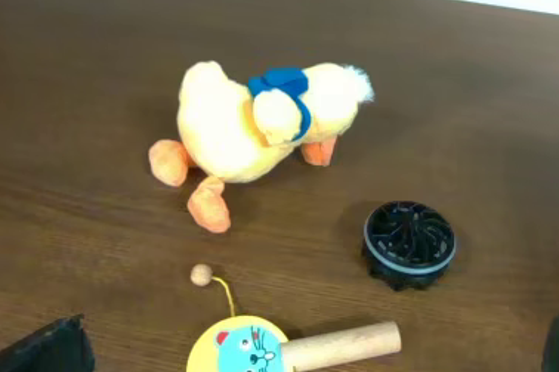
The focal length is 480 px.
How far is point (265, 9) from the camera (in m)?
0.520
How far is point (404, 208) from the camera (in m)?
0.286
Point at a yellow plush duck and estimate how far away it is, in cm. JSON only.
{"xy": [246, 124], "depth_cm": 28.0}
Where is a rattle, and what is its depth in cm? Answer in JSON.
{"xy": [246, 360], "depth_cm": 22.1}
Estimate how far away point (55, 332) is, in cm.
8.5
